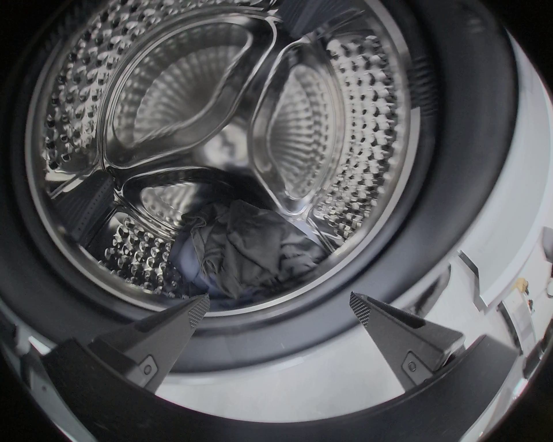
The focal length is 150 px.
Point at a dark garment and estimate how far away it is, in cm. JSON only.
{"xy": [248, 251], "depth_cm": 18.3}
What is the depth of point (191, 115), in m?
0.18
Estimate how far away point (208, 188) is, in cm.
28.2
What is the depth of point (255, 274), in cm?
20.0
